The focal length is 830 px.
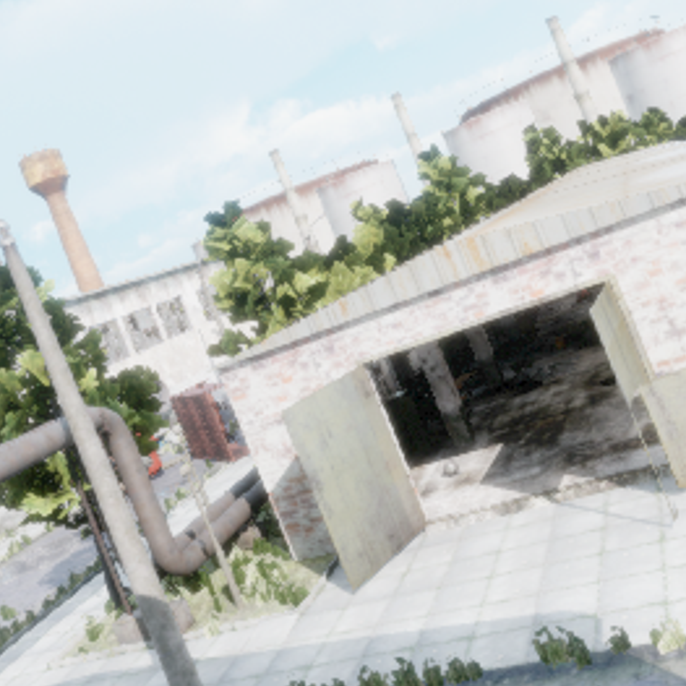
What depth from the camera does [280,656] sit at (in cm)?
1586

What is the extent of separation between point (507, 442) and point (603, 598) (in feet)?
31.3

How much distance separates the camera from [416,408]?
81.5 feet

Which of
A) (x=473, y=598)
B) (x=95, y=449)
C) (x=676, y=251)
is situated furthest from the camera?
(x=676, y=251)

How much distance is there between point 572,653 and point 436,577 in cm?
455

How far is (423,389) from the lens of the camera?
28371 millimetres

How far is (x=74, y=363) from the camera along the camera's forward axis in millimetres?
19699

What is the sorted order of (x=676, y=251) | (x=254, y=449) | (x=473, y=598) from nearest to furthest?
(x=473, y=598), (x=676, y=251), (x=254, y=449)

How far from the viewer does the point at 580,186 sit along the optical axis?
2691 cm

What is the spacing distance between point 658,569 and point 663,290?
547 centimetres

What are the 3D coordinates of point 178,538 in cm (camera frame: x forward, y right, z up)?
(2157, -426, -492)

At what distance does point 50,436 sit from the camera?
16.9 m

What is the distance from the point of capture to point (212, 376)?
197 ft

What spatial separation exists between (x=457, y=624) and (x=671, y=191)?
28.5 ft

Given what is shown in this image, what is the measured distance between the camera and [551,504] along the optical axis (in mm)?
17899

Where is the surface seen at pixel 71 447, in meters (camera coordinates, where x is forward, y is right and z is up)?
(19.28, -6.34, -2.37)

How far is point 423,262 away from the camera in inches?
692

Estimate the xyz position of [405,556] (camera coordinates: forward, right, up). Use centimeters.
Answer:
(1817, 125, -443)

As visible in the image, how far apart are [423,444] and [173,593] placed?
8.26m

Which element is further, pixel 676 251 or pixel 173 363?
pixel 173 363

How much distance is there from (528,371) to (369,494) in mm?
12316

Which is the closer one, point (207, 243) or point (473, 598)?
point (473, 598)

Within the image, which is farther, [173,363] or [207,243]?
[173,363]
